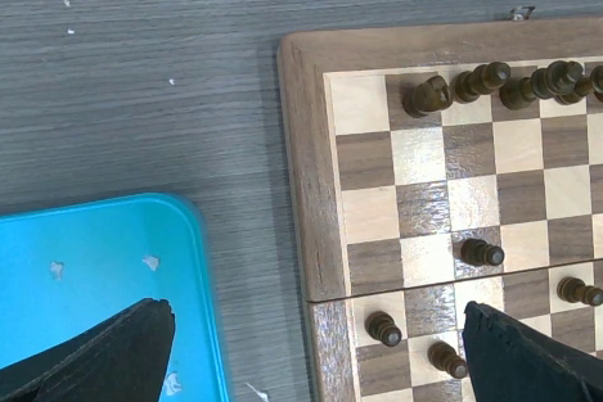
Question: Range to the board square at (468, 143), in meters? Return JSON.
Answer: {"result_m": 0.283}

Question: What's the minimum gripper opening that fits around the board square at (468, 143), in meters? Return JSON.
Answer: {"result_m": 0.029}

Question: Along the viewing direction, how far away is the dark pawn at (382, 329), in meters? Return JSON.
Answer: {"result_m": 0.263}

